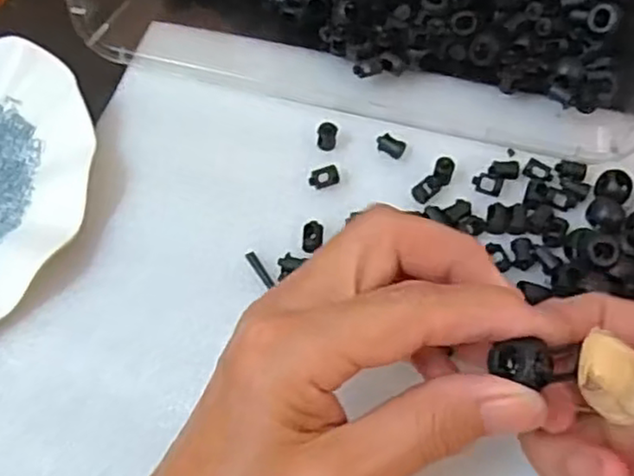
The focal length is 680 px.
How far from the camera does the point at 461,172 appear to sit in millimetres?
341

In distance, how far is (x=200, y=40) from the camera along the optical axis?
0.39m

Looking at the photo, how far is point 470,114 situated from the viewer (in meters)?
0.36

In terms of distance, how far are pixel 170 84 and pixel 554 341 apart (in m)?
0.26

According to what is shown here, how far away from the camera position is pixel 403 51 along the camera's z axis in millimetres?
355

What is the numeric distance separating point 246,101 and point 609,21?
18.9 centimetres

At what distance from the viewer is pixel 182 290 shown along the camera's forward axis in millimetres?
308

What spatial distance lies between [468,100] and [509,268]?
0.10 metres

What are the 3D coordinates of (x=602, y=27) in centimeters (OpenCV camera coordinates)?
(14.3, -10.6, 34.0)

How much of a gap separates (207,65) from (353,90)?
0.275 ft

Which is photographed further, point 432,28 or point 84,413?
point 432,28

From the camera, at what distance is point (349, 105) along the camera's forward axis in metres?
0.36

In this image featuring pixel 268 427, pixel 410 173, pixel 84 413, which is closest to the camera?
pixel 268 427

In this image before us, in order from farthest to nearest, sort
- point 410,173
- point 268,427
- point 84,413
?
1. point 410,173
2. point 84,413
3. point 268,427

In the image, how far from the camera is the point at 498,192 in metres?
0.33

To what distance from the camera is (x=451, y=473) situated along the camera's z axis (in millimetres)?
270

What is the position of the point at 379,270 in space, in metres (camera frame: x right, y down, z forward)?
(0.019, 0.010, 0.207)

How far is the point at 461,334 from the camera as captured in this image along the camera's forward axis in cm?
18.6

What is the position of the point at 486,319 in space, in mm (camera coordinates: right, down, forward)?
(47, 23, 187)

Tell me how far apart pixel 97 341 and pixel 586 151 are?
0.24m

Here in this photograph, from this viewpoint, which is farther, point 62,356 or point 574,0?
point 574,0

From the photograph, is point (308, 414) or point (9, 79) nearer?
point (308, 414)

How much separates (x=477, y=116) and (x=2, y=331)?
0.837 feet
